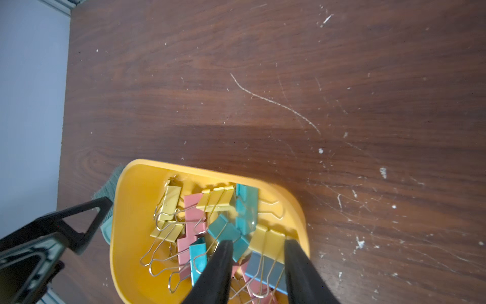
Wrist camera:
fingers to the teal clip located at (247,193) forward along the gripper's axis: 9.8 cm
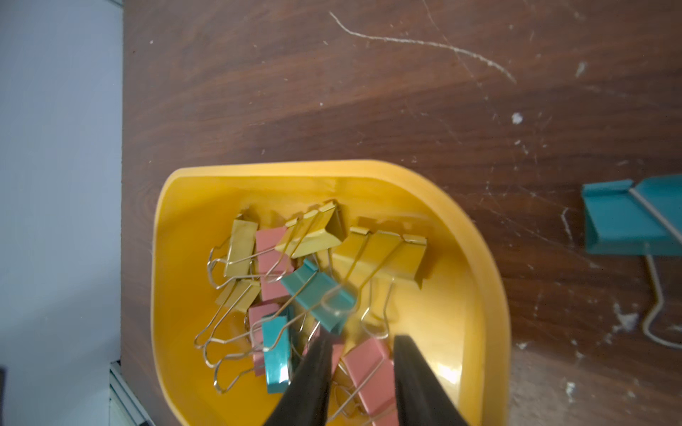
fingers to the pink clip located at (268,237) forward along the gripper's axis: 10.5 cm
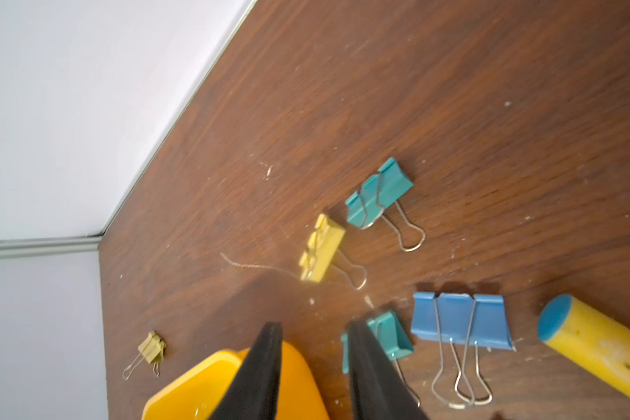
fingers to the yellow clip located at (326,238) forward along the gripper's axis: 11.3 cm
